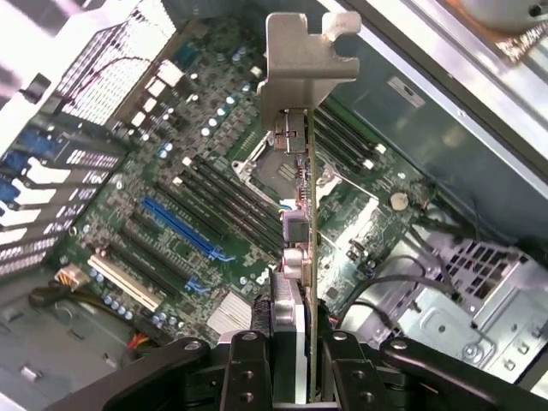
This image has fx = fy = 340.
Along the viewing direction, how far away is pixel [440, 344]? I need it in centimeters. Approx. 29.4 cm
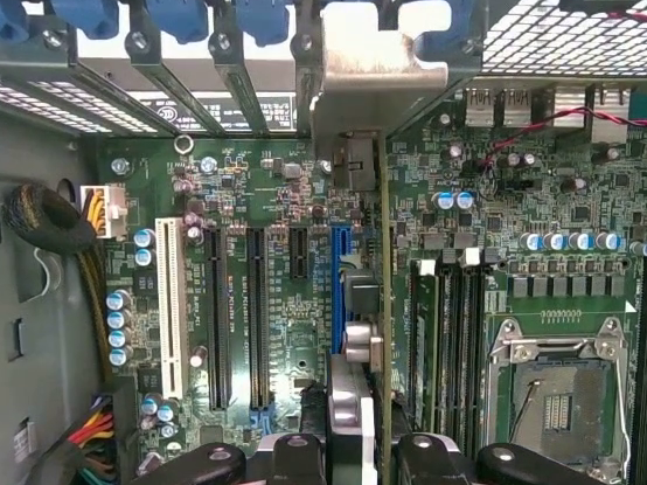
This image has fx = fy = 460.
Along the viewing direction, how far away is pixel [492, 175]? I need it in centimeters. Approx. 22.8 cm
